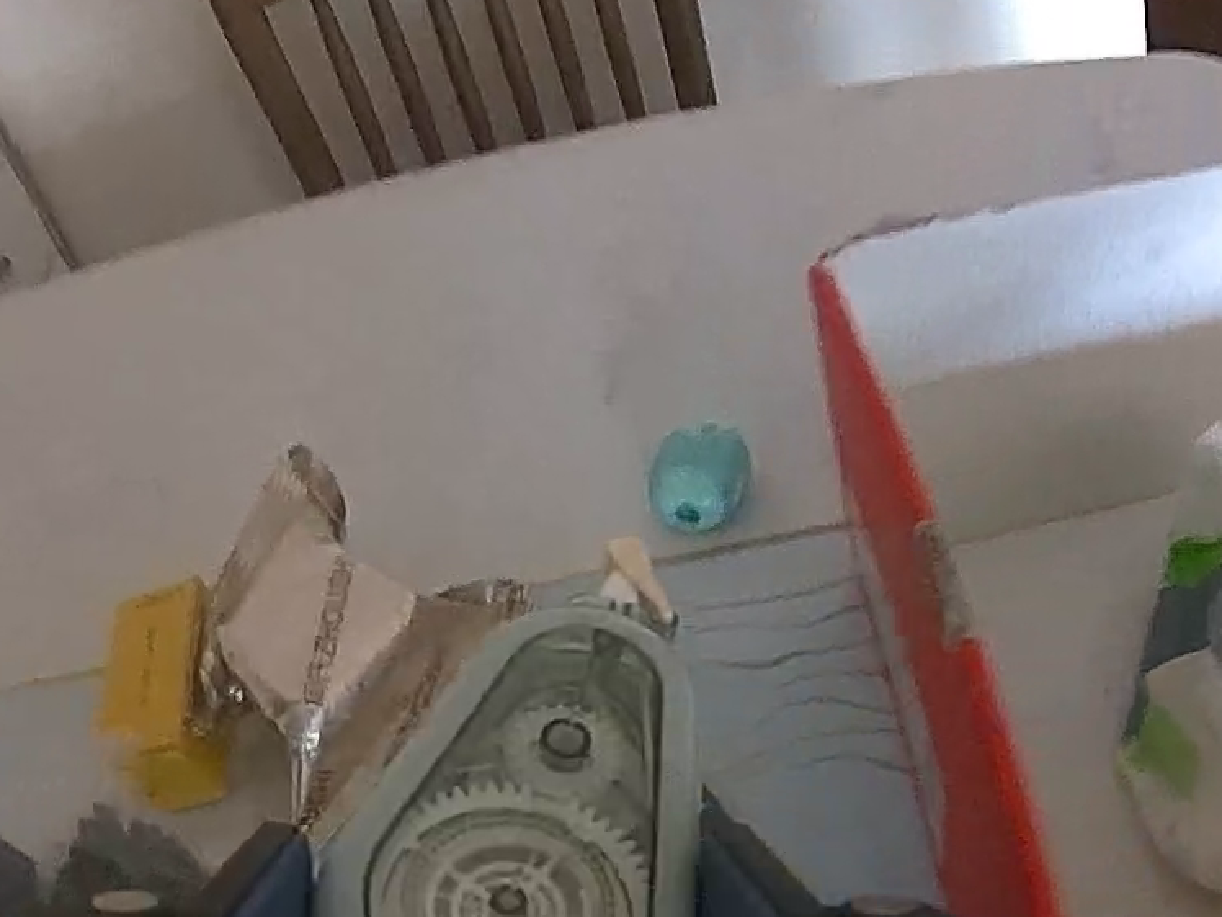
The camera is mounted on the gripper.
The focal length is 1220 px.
* **the table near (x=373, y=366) distance to camera:** 19.4in
* **the teal sharpener distance to camera:** 14.6in
* **the yellow carton distance to camera:** 14.0in
* **the foil pouch distance to camera:** 13.3in
* **the teal sharpener grasp width:** 1.3in
* **the foil pouch near (x=294, y=631) → the teal sharpener near (x=696, y=481) length:** 5.1in
